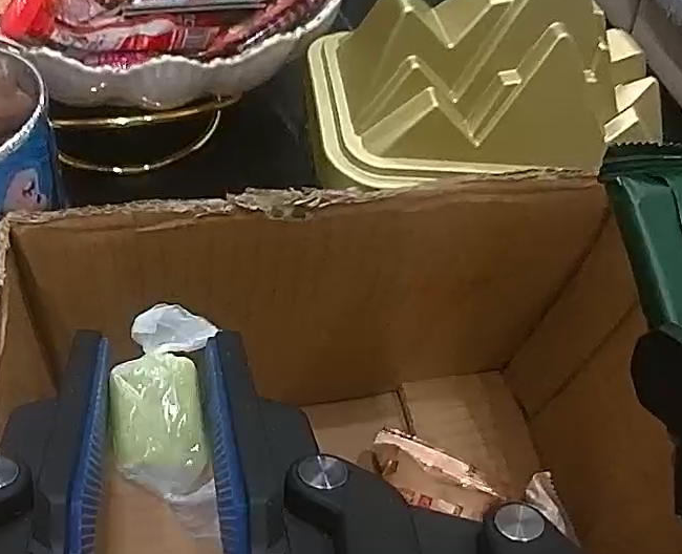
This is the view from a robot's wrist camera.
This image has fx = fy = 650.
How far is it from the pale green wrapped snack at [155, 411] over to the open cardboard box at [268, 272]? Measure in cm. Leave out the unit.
10.7
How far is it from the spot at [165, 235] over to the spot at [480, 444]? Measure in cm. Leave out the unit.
20.1
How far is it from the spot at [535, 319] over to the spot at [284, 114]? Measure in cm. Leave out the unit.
25.1
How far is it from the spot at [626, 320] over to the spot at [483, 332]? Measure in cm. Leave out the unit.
7.2
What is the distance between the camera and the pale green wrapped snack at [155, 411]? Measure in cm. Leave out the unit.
11.2
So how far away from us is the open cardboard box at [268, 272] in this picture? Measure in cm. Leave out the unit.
21.6
